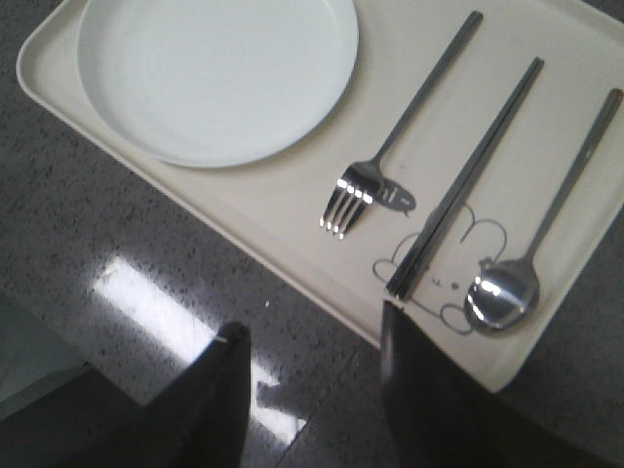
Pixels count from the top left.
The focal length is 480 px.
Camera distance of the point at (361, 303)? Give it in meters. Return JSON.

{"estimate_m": 0.29}

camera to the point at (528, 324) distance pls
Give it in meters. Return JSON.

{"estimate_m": 0.28}

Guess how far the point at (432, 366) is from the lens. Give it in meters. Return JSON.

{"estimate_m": 0.09}

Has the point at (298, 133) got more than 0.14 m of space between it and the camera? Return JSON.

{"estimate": true}

